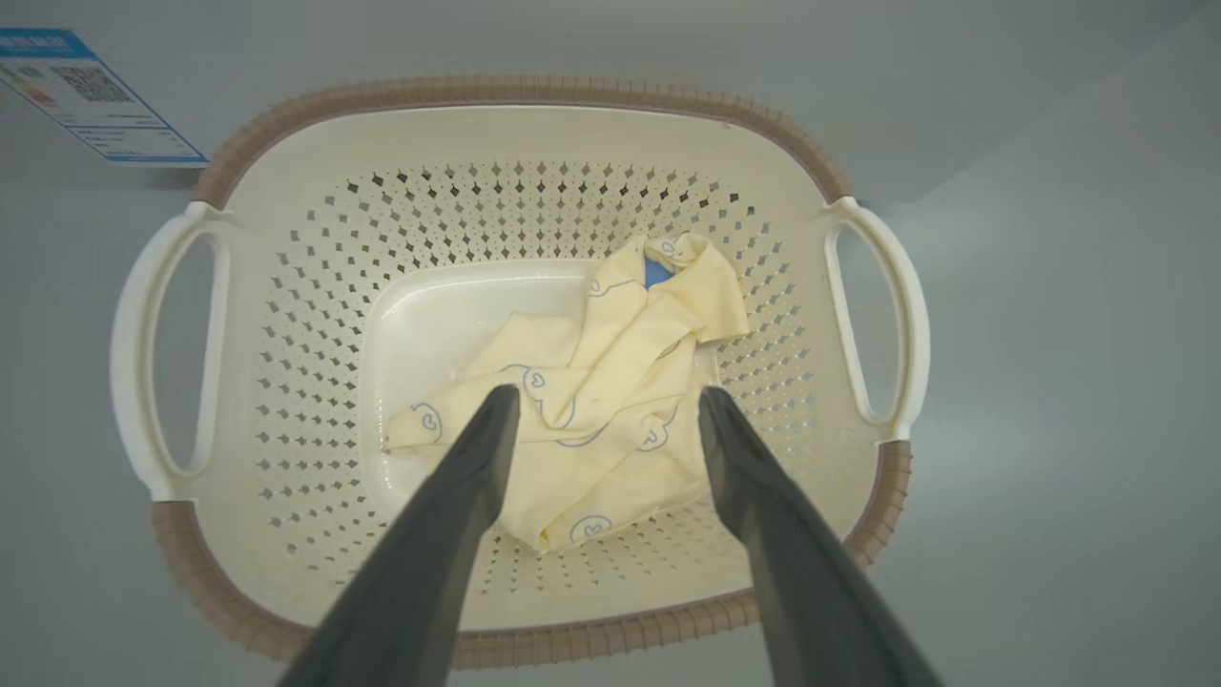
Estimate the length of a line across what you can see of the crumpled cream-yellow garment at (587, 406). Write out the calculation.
Actual size ≈ 14.7 cm
Edges: (528, 314), (657, 513)
Size in the image = √((657 - 528)² + (513 - 314)²) = 237 px
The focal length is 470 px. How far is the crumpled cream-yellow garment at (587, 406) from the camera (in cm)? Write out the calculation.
Depth = focal length · actual size / size in the image = 470 · 14.7 / 237 = 29.2 cm
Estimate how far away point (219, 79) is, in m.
0.228
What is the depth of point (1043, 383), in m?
0.396
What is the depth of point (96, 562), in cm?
27.7
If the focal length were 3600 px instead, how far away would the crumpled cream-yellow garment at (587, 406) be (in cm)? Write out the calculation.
Depth = focal length · actual size / size in the image = 3600 · 14.7 / 237 = 223.3 cm
